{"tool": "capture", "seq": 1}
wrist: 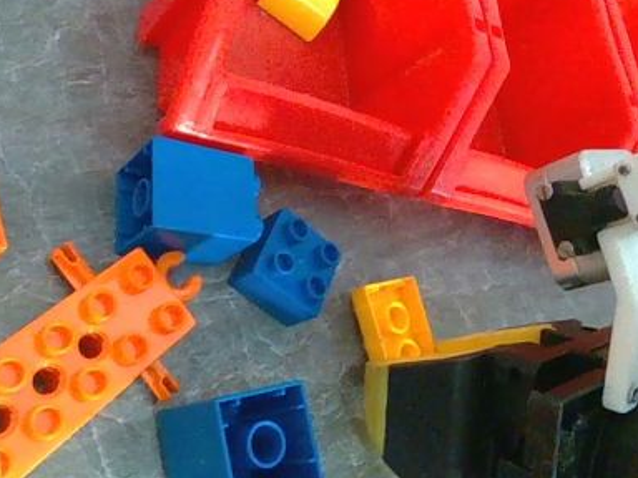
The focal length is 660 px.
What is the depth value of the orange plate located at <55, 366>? approx. 18.3 centimeters
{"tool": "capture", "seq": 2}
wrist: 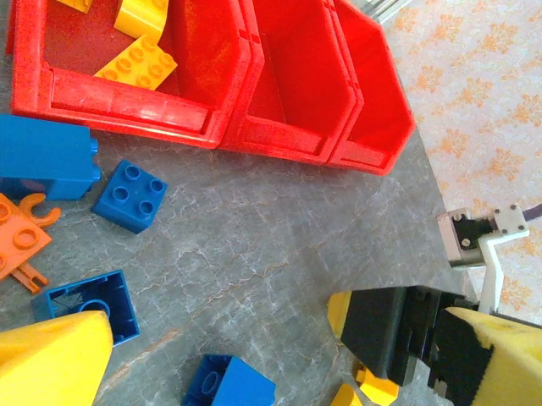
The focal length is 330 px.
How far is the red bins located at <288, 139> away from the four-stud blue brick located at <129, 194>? approx. 13.8 centimeters
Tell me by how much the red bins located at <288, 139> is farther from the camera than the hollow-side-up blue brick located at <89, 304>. approx. 13.3 centimeters
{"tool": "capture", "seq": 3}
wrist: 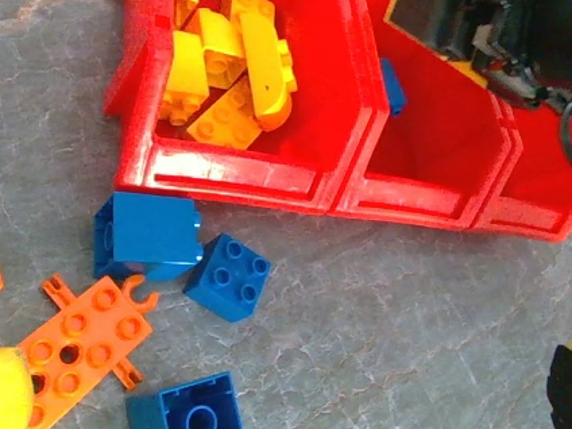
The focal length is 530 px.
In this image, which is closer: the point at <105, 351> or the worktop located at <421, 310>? the point at <105, 351>
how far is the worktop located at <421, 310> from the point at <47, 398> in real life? approx. 23.6 centimeters
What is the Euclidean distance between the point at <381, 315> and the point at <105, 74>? approx. 21.6 centimeters
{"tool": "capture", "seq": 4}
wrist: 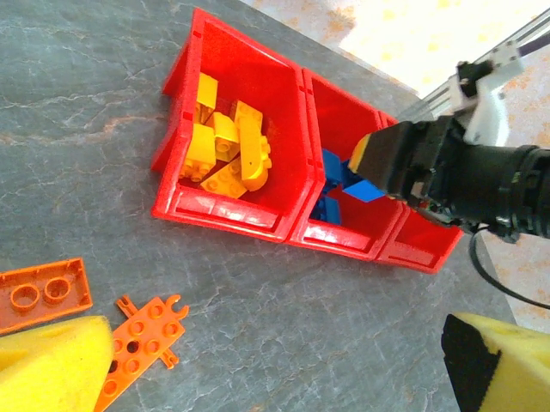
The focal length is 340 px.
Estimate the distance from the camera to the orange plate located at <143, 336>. approx. 21.9 centimeters
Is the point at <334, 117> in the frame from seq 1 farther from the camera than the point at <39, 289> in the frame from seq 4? yes
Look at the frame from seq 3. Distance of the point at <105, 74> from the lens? approx. 28.4 centimeters
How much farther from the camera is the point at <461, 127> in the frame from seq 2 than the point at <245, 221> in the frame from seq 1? 38.5 centimeters
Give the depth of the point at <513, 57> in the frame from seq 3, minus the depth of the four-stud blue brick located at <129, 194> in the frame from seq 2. 5.5 centimeters
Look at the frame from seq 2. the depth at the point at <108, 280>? approx. 15.7 centimeters
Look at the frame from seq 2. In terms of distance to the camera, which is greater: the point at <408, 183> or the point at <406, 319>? the point at <408, 183>
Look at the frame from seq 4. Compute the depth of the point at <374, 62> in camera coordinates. approx. 67.5 centimeters
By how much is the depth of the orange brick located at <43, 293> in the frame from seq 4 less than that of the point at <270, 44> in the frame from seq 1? 10.0 centimeters
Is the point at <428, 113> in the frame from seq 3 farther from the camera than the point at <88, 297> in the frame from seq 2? yes
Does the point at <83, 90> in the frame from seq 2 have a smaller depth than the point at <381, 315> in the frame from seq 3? yes
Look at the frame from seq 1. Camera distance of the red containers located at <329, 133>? approx. 24.9 centimeters
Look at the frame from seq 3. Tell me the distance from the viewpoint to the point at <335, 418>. approx. 29.1 centimeters
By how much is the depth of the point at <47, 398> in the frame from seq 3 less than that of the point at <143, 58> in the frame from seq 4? 13.5 centimeters
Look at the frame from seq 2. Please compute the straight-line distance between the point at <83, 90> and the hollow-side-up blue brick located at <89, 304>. approx. 10.8 centimeters
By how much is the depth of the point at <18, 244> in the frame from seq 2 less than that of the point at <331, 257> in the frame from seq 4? 22.8 centimeters
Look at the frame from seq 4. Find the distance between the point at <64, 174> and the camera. approx. 24.9 centimeters
